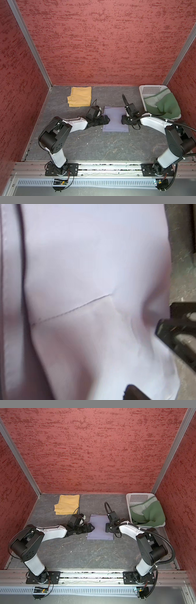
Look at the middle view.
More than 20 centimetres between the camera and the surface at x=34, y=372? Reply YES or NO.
NO
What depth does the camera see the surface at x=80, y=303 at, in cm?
12.5 centimetres
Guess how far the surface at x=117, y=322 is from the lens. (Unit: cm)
15.3 centimetres
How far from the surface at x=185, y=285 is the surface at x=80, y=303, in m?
0.274 metres
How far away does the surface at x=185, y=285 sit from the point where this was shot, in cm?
36.3 centimetres
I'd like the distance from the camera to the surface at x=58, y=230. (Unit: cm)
10.8 centimetres
